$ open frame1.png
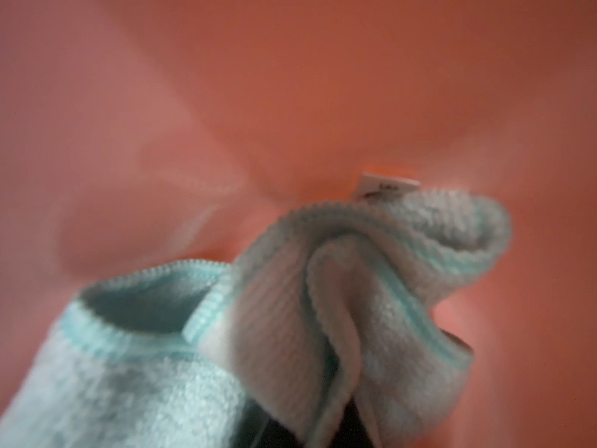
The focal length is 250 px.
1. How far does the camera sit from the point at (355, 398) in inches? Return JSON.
{"value_in": 3}
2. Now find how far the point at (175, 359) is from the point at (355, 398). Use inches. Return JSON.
{"value_in": 2}
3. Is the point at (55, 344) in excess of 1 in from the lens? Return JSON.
{"value": true}
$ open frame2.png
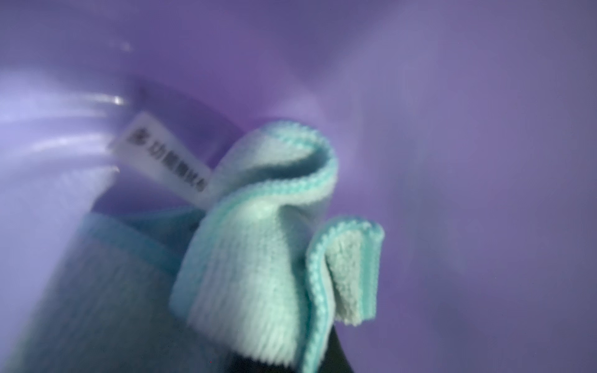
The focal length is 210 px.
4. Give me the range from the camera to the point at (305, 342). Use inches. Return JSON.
{"value_in": 3}
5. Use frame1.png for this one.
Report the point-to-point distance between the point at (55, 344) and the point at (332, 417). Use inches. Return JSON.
{"value_in": 3}
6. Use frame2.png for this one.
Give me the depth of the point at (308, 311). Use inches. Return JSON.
{"value_in": 3}
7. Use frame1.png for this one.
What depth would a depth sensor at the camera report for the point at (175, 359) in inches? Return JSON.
{"value_in": 3}
